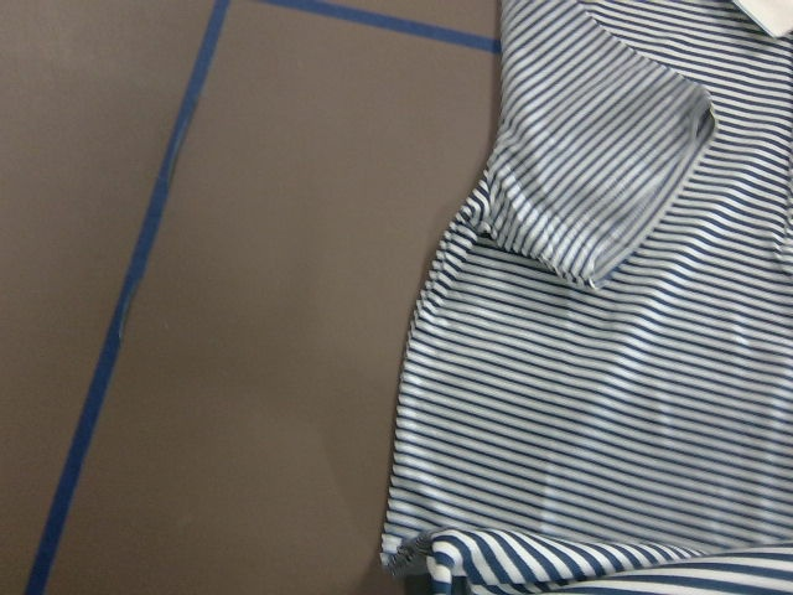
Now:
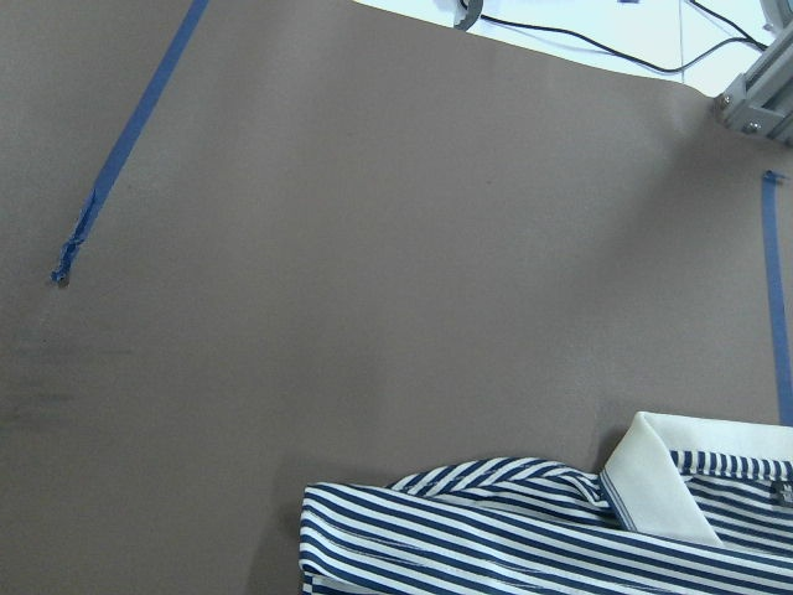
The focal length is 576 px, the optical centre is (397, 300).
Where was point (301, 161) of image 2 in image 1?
out of view
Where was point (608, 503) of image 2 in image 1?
out of view
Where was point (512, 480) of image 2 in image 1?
out of view
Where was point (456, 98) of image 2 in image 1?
out of view
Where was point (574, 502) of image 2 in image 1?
out of view
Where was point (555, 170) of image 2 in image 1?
out of view
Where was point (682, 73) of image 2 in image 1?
out of view
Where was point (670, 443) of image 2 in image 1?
out of view
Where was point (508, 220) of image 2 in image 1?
out of view
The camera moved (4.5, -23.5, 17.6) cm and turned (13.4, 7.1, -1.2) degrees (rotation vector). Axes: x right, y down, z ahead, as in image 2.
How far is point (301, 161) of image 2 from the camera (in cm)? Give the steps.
In image 1: out of view, so can't triangulate
Estimated depth: about 34.4 cm
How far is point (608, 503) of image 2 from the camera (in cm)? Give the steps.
In image 1: out of view, so can't triangulate
Estimated depth: about 27.7 cm
